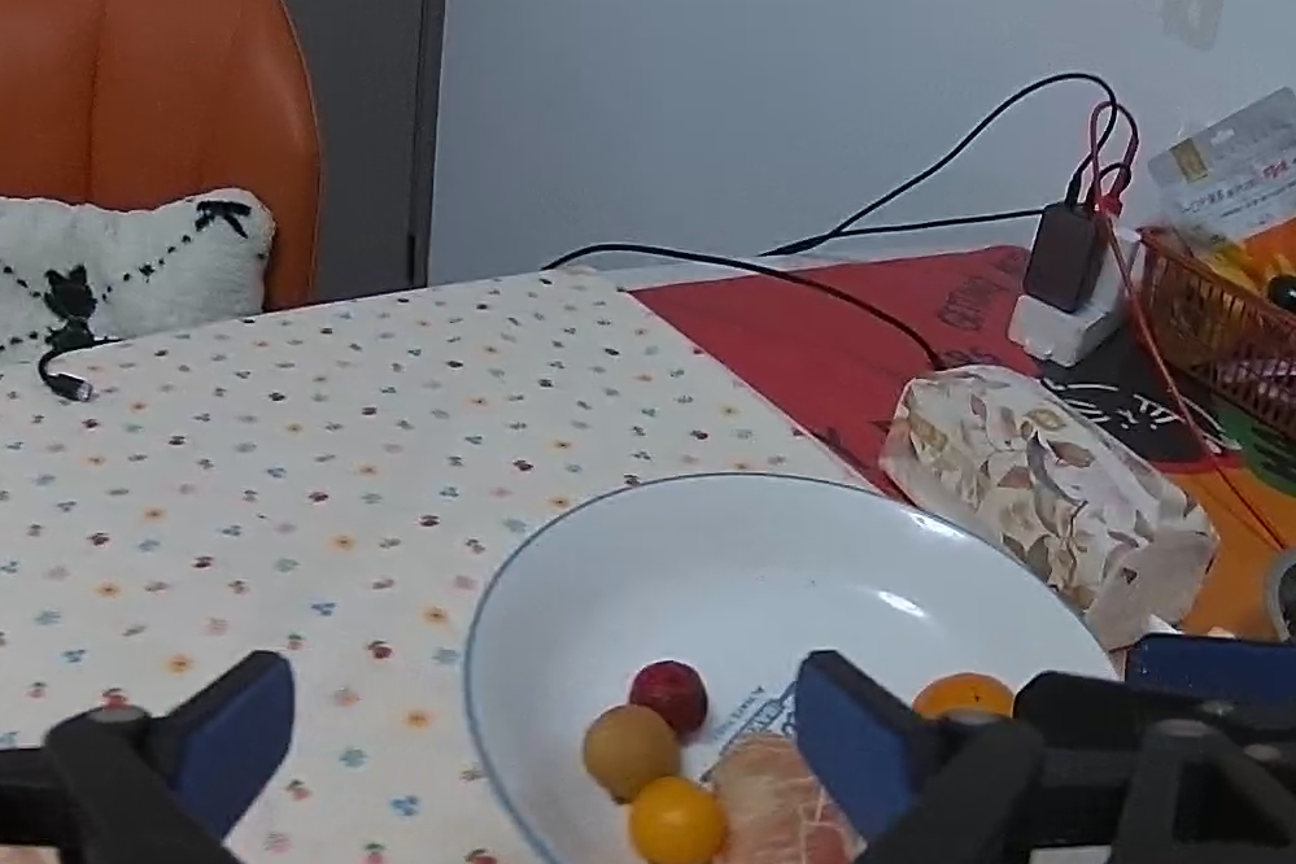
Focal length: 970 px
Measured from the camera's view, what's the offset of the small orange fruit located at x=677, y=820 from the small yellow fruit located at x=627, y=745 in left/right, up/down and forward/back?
Right by 0.5 inches / down by 0.6 inches / back by 0.7 inches
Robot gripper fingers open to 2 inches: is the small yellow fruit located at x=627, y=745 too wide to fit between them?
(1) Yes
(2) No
2
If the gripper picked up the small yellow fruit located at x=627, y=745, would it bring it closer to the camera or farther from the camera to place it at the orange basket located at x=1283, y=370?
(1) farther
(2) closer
1
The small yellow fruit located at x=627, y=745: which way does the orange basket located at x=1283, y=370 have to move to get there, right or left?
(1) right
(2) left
2
